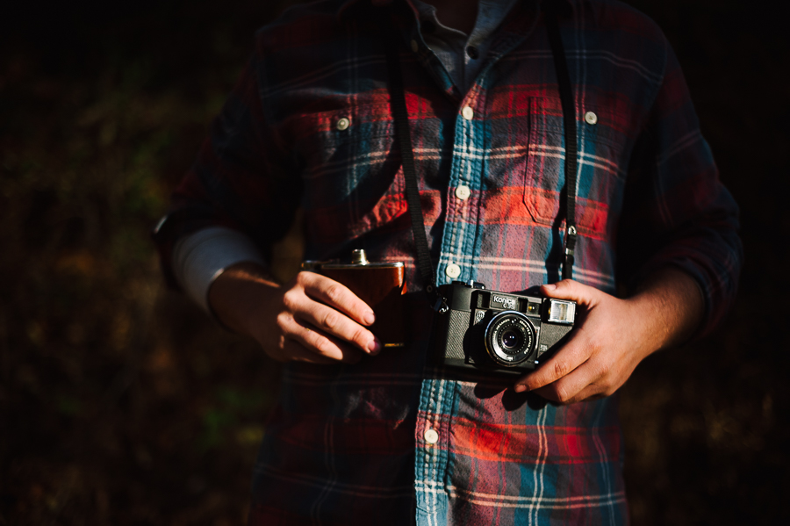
how wide the black fabric neck strap at [412, 174] is (m)? Return JSON. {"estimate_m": 0.010}
Measure the width of the white undershirt sleeve at [210, 259] from the image. Give it in m. Return JSON. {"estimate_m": 0.094}
The vintage film camera at [498, 328] — real length (m)? Return JSON. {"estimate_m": 0.117}
In the real world, how wide is the camera lens at [510, 338] (m)? Return JSON. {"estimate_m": 0.048}
Which is closer to the camera if you compare the vintage film camera at [498, 328] and the white undershirt sleeve at [210, 259]? Return JSON. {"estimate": "vintage film camera"}
Report the depth value at the camera lens at [510, 338]. Give it in m. Return JSON. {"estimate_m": 0.535}
